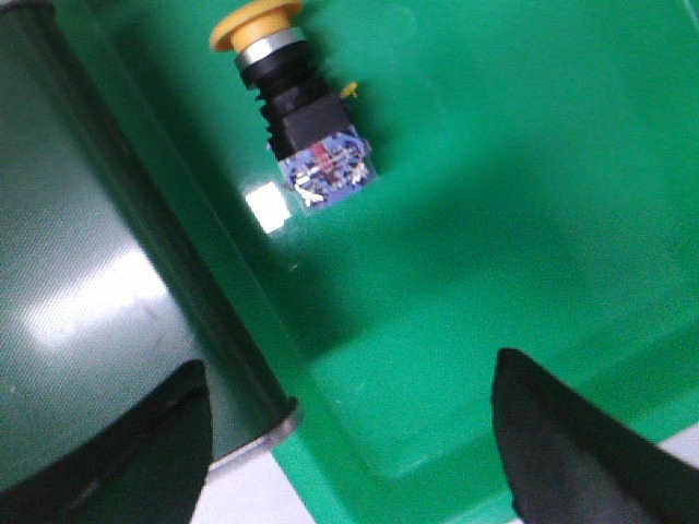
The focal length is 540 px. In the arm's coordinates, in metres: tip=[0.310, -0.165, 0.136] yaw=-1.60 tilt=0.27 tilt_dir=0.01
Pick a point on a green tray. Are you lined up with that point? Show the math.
Green tray: pixel (528, 218)
Going straight down, the gripper lands at: (360, 295)
Gap right in the image ≈ 0.075 m
Gap up in the image ≈ 0.033 m
Image right, in the arm's axes = (cos(yaw), sin(yaw)) = (cos(-1.60), sin(-1.60)) = (-0.029, -1.000)
Image up, in the arm's axes = (-sin(yaw), cos(yaw)) = (1.000, -0.029)
Move = gap right * image right + gap up * image up = 0.075 * (-0.029, -1.000) + 0.033 * (1.000, -0.029) = (0.031, -0.076) m
Goal = tip + move = (0.310, -0.165) + (0.031, -0.076) = (0.341, -0.241) m
Distance to move = sqrt(0.031^2 + (-0.076)^2) = 0.082 m
Lined up (within 0.02 m)? 0.082 >= 0.02, so no
